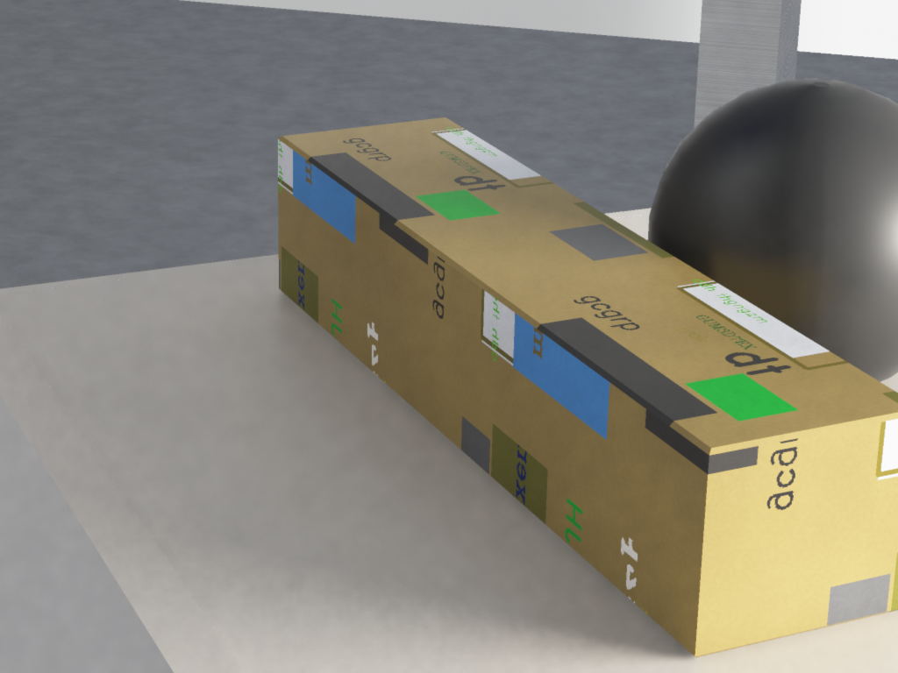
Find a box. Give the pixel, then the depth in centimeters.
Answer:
(601, 381), 38.8 centimeters

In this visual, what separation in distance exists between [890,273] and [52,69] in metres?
4.551

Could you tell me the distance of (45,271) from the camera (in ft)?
12.116

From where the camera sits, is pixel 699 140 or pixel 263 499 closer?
pixel 263 499

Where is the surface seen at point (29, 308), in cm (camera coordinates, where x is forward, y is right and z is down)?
(51.5, -9.6, -0.7)

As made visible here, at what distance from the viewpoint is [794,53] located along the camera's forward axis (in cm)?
406.3

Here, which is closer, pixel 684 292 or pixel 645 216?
pixel 684 292

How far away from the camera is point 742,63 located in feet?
12.372

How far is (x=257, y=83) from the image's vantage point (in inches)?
188.40

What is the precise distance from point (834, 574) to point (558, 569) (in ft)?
0.167

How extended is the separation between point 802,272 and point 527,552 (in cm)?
8.1

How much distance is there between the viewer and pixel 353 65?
16.214 feet

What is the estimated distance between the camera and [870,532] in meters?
0.380

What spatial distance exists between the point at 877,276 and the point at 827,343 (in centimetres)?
1.7

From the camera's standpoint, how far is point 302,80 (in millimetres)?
4819

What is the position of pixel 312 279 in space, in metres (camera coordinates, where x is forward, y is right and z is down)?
(0.507, -0.031, -0.013)

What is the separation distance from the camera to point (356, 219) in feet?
1.569

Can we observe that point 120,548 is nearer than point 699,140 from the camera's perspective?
Yes
